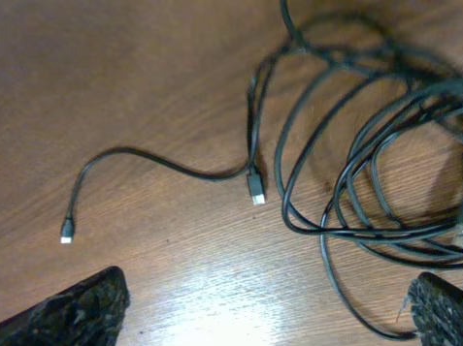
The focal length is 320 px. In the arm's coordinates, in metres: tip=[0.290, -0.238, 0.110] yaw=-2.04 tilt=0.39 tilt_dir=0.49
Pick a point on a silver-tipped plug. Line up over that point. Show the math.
Silver-tipped plug: at (255, 186)
Spot straight below the gripper: (333, 187)
Error right in the picture ≈ -0.053 m
Error up in the picture ≈ -0.003 m
Picture right, in the arm's axes = (cos(yaw), sin(yaw)) = (cos(-2.04), sin(-2.04)) = (-0.452, -0.892)
Picture up, in the arm's axes = (-sin(yaw), cos(yaw)) = (0.892, -0.452)
Move = error right × picture right + error up × picture up = -0.053 × (-0.452, -0.892) + (-0.003) × (0.892, -0.452) = (0.021, 0.049) m
Target = tip + move = (0.290, -0.238) + (0.021, 0.049) = (0.311, -0.189) m
Length of the move = √(0.021² + 0.049²) = 0.053 m
Lined up before moving (within 0.02 m)? 0.053 ≥ 0.02, so no
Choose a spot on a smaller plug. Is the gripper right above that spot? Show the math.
Smaller plug: at (65, 233)
Spot straight below the gripper: (333, 187)
Error right in the picture ≈ -0.248 m
Error up in the picture ≈ -0.068 m
Picture right, in the arm's axes = (cos(yaw), sin(yaw)) = (cos(-2.04), sin(-2.04)) = (-0.452, -0.892)
Picture up, in the arm's axes = (-sin(yaw), cos(yaw)) = (0.892, -0.452)
Move = error right × picture right + error up × picture up = -0.248 × (-0.452, -0.892) + (-0.068) × (0.892, -0.452) = (0.051, 0.252) m
Target = tip + move = (0.290, -0.238) + (0.051, 0.252) = (0.341, 0.014) m
Length of the move = √(0.051² + 0.252²) = 0.257 m
Lined up (within 0.02 m)? 0.257 ≥ 0.02, so no
